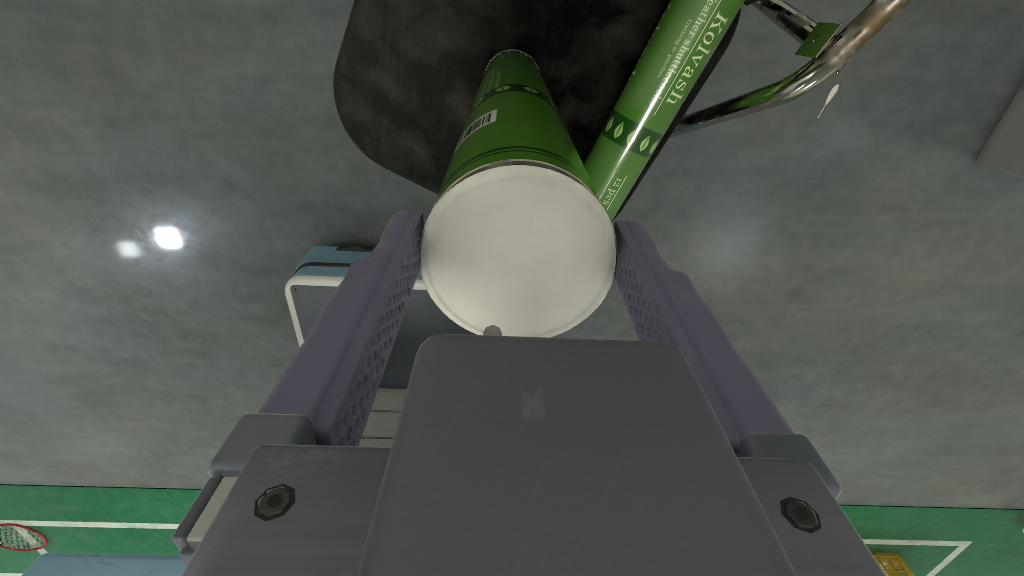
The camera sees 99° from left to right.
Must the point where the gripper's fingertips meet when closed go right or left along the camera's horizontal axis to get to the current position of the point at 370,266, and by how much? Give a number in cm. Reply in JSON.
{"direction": "left", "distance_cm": 4.2}

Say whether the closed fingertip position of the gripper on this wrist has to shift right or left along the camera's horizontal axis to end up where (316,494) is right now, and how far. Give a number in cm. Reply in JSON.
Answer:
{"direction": "left", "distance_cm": 2.7}

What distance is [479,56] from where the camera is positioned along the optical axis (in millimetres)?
533

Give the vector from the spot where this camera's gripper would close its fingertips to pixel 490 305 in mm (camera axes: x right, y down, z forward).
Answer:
(-11, 26, -1)

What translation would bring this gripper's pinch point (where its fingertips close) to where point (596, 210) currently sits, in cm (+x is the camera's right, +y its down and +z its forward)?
(2.6, -0.6, -2.2)

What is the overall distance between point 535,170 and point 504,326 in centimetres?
6.3

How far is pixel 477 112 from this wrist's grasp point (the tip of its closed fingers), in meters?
0.114

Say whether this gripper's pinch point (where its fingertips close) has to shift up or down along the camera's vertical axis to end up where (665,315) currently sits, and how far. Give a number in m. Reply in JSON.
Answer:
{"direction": "down", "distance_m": 0.027}

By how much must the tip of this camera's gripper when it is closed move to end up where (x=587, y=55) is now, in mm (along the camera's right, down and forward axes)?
(89, -262, 366)

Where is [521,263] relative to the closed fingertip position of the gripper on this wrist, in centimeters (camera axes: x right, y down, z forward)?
(0.1, 1.1, -1.0)

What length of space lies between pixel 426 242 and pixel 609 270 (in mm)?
65

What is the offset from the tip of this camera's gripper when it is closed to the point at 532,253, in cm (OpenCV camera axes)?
(0.5, 0.7, -1.2)

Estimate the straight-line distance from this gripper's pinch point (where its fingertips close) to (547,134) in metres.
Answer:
0.050

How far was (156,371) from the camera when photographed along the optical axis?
4.662 feet

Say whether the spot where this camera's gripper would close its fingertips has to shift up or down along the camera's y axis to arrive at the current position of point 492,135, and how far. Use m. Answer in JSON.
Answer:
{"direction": "up", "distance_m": 0.042}

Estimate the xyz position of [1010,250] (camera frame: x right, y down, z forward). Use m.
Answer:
(1.356, -0.102, 1.199)

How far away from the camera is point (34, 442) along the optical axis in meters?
1.604

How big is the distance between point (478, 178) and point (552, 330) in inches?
2.62

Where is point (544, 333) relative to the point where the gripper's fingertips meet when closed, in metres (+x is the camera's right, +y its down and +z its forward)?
(0.010, 0.038, 0.006)

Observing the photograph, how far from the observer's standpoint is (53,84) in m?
0.967
